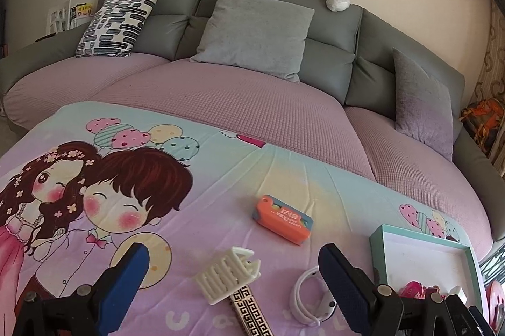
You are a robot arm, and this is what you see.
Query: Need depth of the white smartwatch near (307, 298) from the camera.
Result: Roughly 7.4 inches.
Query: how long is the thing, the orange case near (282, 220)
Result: Roughly 2.7 inches.
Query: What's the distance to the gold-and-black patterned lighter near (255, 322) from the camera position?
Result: Roughly 6.2 inches.
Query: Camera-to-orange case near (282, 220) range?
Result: Roughly 9.0 inches.
